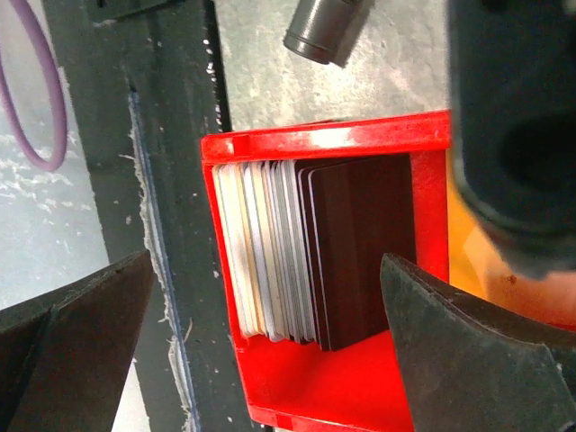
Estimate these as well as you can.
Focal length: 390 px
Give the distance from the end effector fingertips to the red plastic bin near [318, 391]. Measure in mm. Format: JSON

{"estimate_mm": 65}

